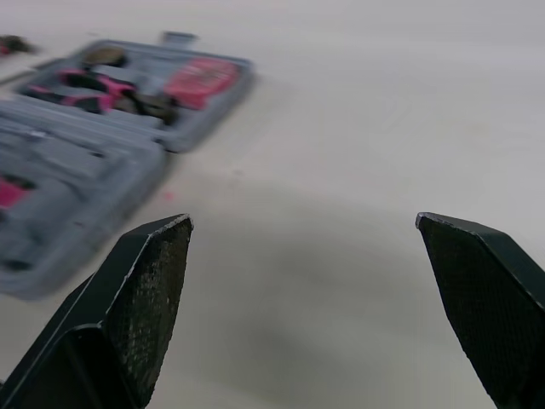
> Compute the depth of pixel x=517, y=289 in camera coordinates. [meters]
About 0.061 m
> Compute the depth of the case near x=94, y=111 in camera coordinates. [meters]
About 0.269 m
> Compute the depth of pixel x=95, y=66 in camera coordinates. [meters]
About 0.323 m
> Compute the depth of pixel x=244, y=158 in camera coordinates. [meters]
About 0.240 m
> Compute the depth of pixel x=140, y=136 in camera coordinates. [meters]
About 0.237 m
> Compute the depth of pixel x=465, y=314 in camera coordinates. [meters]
About 0.078 m
